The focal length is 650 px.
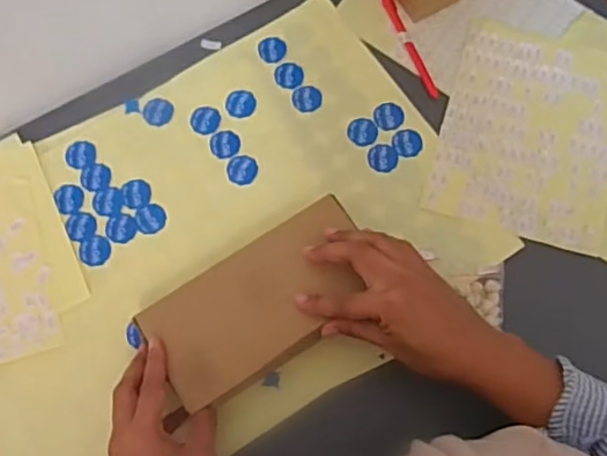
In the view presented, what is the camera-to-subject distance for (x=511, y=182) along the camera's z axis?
593 millimetres

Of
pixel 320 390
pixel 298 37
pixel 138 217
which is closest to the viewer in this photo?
pixel 320 390

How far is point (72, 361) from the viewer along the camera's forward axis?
53.9 centimetres

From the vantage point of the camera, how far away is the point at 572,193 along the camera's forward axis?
1.939ft

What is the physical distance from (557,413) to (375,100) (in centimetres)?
32.3

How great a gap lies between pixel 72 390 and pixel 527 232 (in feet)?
1.350

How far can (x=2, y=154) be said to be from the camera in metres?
0.592

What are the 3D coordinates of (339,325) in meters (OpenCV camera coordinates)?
(0.027, 0.074, 0.494)

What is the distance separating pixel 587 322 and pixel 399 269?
283mm

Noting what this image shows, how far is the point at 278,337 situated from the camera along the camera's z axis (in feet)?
1.684

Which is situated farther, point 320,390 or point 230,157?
point 230,157

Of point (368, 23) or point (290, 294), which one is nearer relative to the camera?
point (290, 294)

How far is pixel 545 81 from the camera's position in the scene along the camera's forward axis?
24.55 inches

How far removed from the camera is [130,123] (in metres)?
0.609

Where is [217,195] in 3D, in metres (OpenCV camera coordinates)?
(-0.077, -0.029, 0.589)

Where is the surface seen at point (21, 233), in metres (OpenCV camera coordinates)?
(-0.247, 0.005, 0.572)

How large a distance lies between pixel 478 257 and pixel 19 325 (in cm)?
39.4

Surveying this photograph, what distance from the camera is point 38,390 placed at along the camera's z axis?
531 millimetres

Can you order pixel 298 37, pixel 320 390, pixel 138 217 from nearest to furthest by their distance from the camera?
1. pixel 320 390
2. pixel 138 217
3. pixel 298 37

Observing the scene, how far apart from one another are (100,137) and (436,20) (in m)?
0.339

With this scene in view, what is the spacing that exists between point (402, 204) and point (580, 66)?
0.220 meters

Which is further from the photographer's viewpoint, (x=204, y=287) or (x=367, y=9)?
(x=367, y=9)

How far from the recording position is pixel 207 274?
1.818 feet
